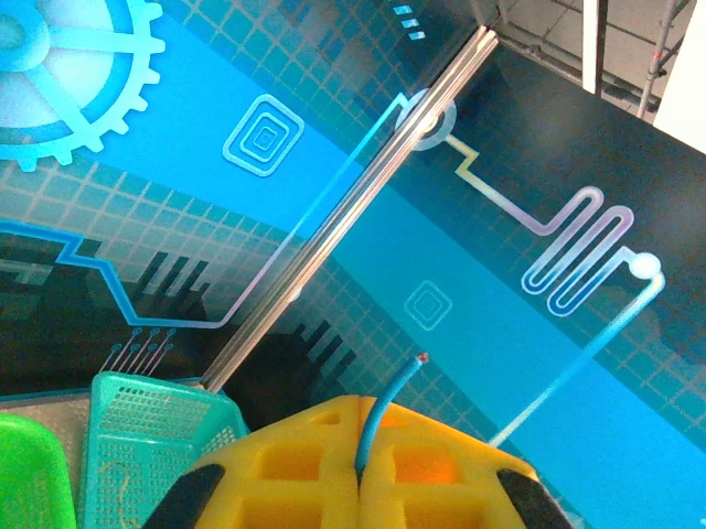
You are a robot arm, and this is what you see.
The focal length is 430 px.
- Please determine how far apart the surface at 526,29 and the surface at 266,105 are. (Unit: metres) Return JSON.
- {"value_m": 3.658}
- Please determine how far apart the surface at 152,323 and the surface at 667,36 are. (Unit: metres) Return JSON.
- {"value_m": 2.920}
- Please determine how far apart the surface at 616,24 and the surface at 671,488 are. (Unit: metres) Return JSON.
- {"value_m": 3.376}
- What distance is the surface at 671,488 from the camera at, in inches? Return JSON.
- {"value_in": 23.4}
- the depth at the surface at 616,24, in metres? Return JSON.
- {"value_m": 2.953}
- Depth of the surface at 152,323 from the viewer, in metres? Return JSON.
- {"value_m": 0.770}
